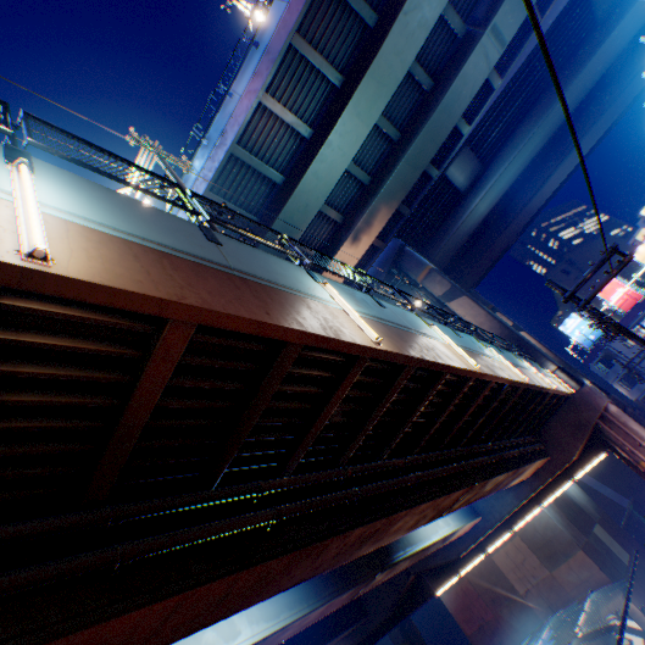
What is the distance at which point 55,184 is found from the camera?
4465 millimetres

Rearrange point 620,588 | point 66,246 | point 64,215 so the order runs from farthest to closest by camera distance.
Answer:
point 620,588 → point 64,215 → point 66,246

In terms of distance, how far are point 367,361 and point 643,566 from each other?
4214 cm

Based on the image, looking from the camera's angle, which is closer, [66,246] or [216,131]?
[66,246]

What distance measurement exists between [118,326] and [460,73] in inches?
937

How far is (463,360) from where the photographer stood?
1075 cm

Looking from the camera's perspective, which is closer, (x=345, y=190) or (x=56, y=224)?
(x=56, y=224)

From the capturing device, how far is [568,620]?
91.3 ft

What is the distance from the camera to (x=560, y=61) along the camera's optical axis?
28.9m

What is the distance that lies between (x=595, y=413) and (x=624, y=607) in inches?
423

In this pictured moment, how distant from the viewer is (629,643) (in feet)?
81.9

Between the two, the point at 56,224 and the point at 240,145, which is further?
the point at 240,145

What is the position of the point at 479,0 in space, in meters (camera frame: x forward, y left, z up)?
(20.85, -8.29, 16.96)

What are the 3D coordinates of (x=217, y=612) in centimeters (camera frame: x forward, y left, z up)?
(666, 181, -501)

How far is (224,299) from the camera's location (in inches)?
187

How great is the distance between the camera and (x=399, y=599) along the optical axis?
86.4ft

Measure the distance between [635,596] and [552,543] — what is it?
18.5 feet

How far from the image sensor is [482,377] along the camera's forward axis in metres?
11.2

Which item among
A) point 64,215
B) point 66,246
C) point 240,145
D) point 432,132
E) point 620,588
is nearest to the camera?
point 66,246

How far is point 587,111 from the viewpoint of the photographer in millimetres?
33775

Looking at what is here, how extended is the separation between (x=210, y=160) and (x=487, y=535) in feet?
88.9

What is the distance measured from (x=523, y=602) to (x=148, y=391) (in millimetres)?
37020

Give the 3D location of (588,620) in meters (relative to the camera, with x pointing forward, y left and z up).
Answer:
(27.14, -18.63, -20.85)
